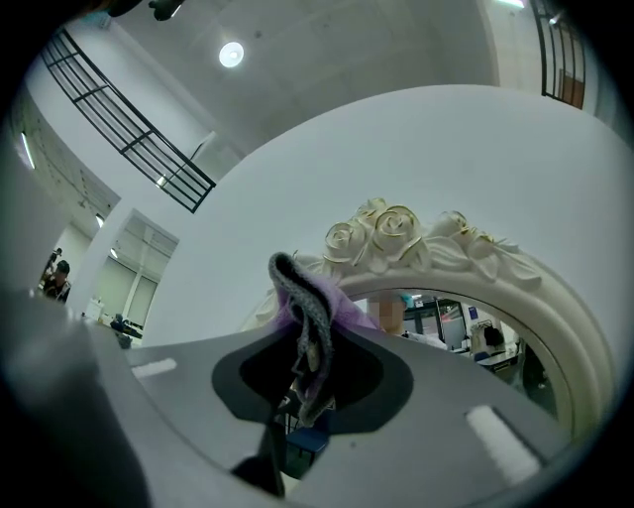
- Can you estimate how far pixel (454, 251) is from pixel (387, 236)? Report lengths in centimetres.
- about 6.1 centimeters
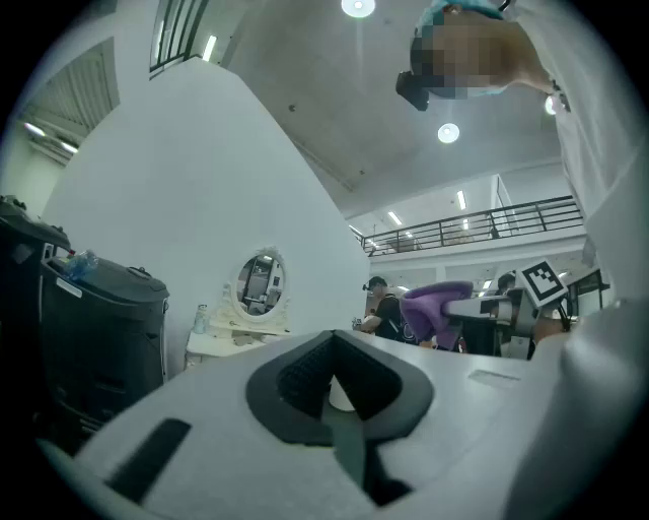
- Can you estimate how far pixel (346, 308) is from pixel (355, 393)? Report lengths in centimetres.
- about 214.8 centimeters
